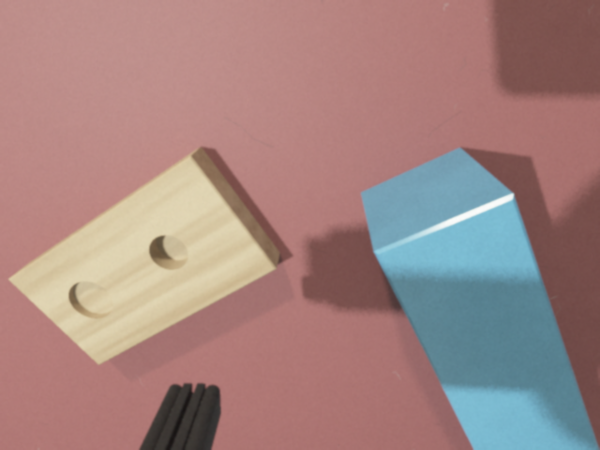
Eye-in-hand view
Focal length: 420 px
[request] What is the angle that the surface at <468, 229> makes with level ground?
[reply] 0°.
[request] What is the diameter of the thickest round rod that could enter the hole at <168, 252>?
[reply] 0.5 inches.
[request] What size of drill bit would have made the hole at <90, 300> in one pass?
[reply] 0.7 inches.
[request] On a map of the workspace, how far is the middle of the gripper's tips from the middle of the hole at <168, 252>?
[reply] 1.0 inches.
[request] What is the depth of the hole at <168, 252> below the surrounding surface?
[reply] 0.3 inches.
